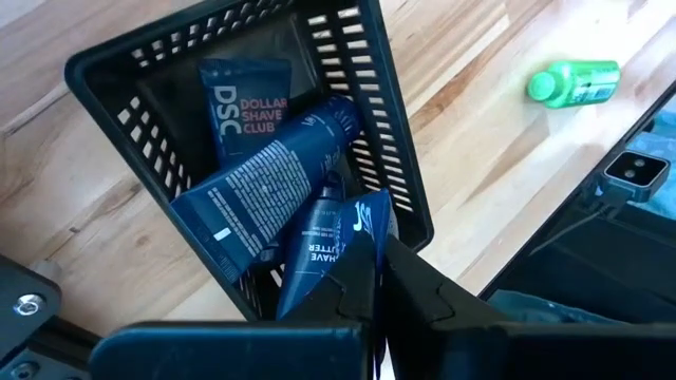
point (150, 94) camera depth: 5.9 in
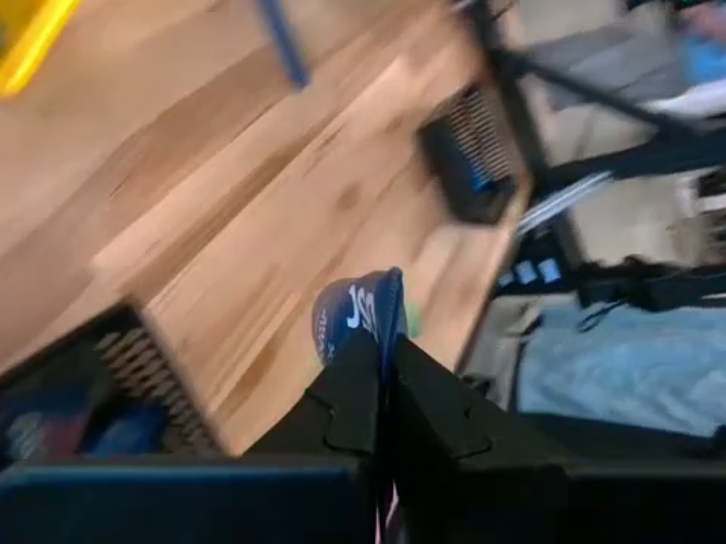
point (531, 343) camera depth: 110.6 in
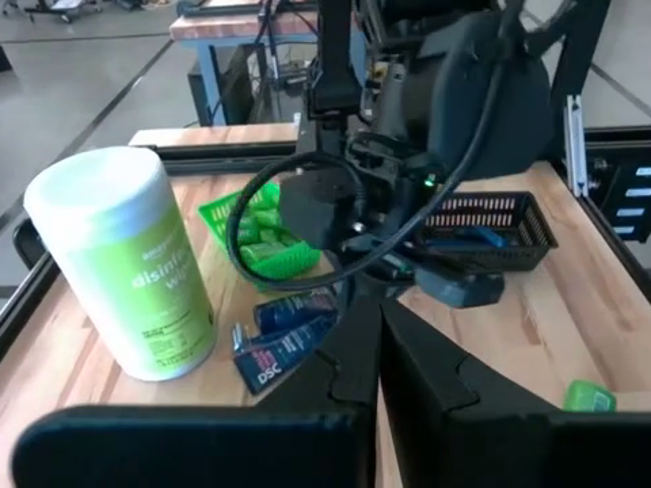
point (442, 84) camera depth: 8.3 in
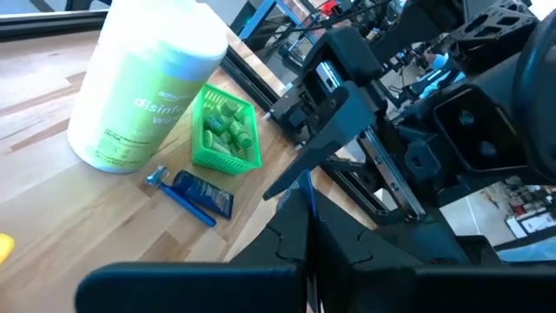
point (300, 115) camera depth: 26.5 in
